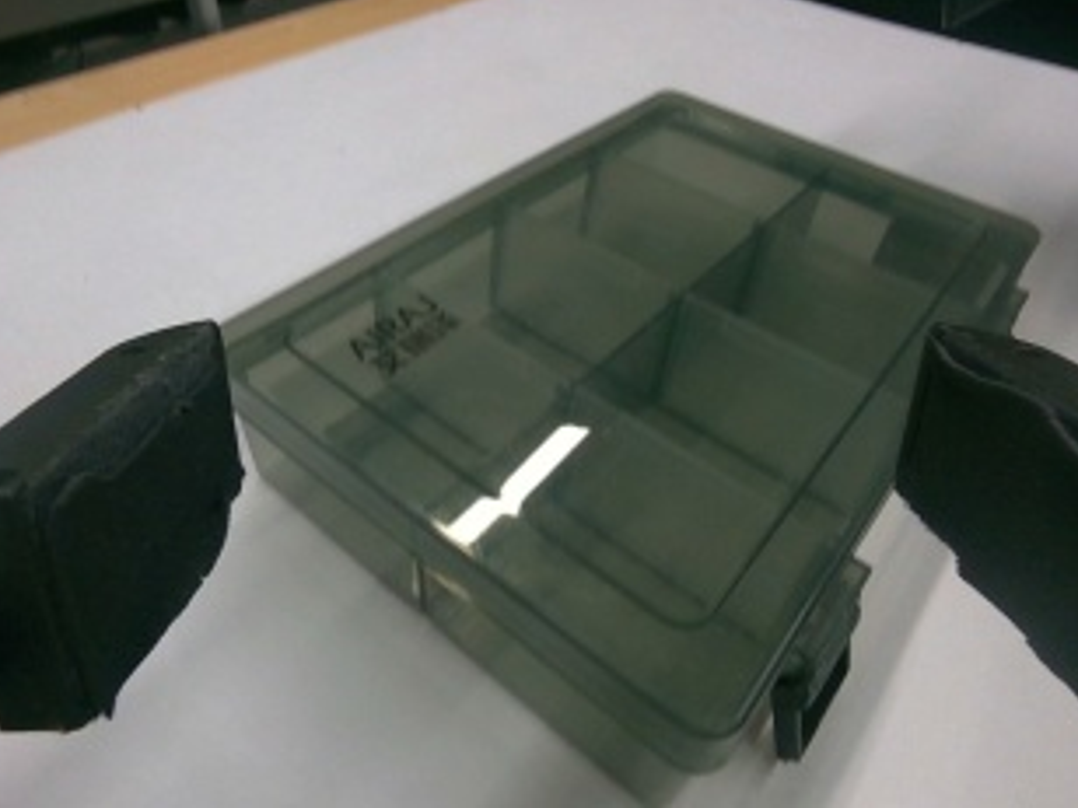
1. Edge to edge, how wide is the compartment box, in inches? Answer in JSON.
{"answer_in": 5.2}
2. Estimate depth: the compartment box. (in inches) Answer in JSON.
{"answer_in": 6.5}
